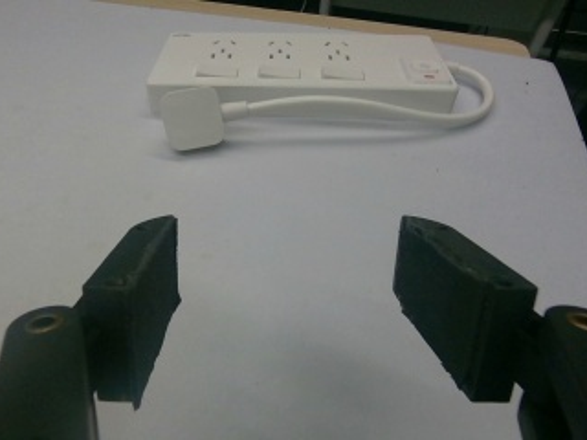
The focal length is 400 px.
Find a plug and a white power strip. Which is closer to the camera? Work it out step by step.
Plug: pixel (189, 105), depth: about 24.4 cm
White power strip: pixel (354, 76), depth: about 27.5 cm
Compare the depths: 24.4 < 27.5
Answer: plug
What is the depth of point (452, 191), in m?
0.233
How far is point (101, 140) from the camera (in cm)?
27.1
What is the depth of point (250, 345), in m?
0.168
